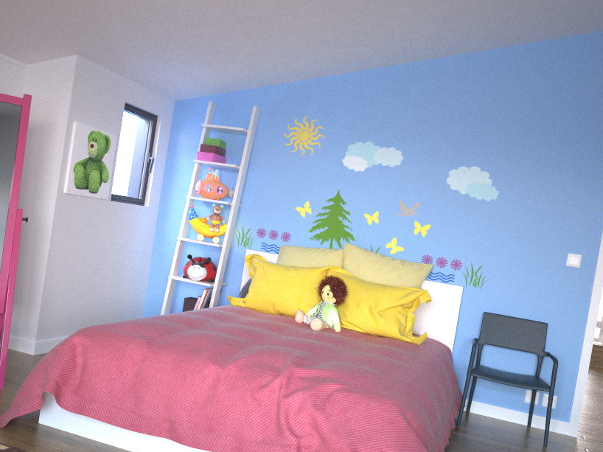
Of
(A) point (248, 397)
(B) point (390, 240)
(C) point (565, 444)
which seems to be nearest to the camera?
(A) point (248, 397)

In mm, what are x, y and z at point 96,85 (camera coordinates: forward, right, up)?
(4150, -1303, 896)

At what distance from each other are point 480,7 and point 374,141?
121 centimetres

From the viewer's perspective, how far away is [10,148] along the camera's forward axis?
3.33 meters

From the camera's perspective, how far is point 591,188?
415 cm

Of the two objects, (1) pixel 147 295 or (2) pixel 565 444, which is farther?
(1) pixel 147 295

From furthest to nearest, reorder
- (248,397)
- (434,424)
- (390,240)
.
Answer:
(390,240) > (434,424) > (248,397)

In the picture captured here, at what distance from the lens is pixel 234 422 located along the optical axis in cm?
245

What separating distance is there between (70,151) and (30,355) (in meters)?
1.27

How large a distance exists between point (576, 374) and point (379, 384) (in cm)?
208

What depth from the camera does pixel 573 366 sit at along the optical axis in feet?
13.5

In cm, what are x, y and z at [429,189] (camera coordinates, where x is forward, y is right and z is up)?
(445, 86, 24)

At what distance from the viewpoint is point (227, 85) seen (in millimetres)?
4764

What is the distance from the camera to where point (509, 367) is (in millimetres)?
4238

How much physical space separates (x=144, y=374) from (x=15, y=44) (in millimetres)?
2200

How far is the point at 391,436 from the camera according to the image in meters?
2.32

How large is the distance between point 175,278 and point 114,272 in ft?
1.46

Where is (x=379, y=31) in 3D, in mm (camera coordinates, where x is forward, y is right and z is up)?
(3911, 458, 1148)

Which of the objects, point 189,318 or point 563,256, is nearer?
point 189,318

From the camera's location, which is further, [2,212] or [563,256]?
[563,256]

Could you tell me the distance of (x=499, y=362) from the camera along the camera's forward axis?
168 inches

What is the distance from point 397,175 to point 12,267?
253cm

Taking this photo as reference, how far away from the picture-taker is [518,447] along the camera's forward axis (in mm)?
3653
